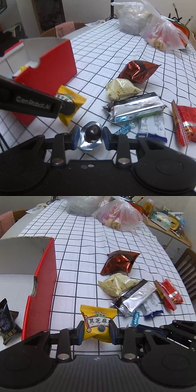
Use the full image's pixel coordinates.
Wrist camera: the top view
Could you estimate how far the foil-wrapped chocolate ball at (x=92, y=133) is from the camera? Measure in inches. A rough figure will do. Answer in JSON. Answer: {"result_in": 5}
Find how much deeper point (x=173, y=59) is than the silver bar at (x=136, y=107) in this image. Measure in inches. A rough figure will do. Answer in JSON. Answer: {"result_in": 7}
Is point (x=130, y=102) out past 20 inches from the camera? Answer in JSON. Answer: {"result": false}
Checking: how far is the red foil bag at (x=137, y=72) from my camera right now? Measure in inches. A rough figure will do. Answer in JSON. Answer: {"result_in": 9}
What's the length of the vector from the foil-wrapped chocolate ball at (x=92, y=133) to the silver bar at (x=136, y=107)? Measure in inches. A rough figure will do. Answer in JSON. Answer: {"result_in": 4}
